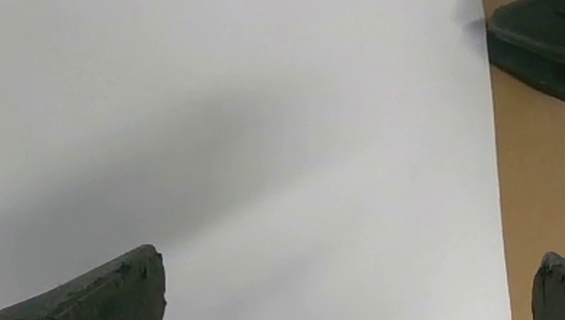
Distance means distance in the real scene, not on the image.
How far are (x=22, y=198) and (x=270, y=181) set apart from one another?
4.23 inches

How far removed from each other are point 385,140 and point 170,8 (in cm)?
13.0

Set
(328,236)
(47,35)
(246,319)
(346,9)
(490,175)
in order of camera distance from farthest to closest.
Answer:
(490,175)
(346,9)
(328,236)
(246,319)
(47,35)

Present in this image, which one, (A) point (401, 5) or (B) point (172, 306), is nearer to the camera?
(B) point (172, 306)

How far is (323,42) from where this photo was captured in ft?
1.10

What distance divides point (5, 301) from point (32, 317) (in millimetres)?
159

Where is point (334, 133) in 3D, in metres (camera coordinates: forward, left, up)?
(0.329, -0.028, 0.014)

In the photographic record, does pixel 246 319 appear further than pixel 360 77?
No

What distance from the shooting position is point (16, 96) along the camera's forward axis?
25.9 centimetres

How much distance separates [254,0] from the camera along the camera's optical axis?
0.32 meters

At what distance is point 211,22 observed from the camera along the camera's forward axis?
0.30m

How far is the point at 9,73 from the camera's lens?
0.849 ft

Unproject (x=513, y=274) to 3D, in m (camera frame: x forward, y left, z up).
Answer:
(0.380, -0.147, -0.072)

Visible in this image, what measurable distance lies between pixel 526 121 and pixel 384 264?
0.512 ft

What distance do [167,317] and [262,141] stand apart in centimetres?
9.2

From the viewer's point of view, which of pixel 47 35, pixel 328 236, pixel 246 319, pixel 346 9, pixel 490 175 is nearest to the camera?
pixel 47 35

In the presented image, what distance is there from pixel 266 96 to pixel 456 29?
0.474 ft

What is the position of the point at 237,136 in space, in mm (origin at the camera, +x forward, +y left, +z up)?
(303, 20, 11)

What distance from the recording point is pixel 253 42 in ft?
1.03

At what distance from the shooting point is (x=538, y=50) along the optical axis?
0.34 metres

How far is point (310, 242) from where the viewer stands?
12.29 inches

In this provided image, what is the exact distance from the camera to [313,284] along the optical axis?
0.31 metres

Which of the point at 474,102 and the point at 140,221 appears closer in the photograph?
the point at 140,221
